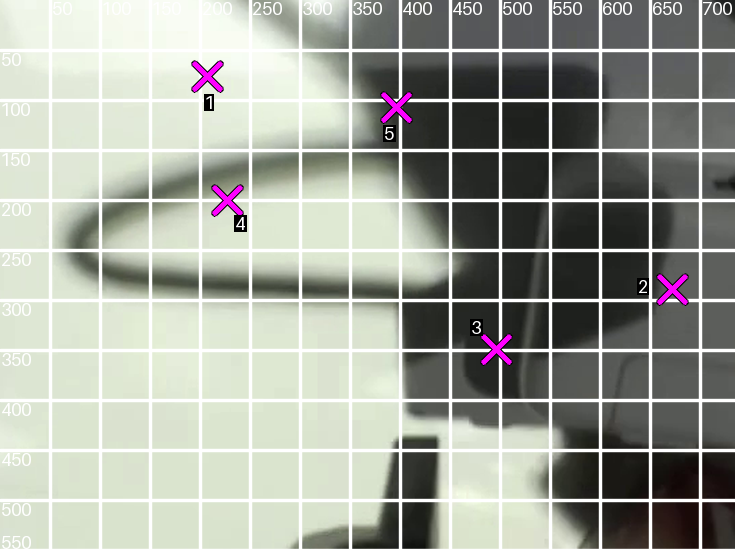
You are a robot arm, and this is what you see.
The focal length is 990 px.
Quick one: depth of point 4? 7.7 inches
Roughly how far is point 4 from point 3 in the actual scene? 2.4 inches
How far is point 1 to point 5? 1.4 inches
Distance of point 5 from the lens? 7.2 inches
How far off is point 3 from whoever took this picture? 7.8 inches
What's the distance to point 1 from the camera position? 7.4 inches
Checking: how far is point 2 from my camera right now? 6.1 inches
